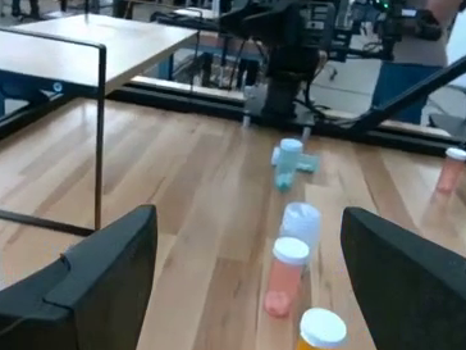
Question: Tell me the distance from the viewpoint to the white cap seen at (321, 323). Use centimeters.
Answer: approx. 25 cm

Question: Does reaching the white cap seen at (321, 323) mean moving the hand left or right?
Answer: right

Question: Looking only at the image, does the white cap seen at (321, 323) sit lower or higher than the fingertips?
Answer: lower

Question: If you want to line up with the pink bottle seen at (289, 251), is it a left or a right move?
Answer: right

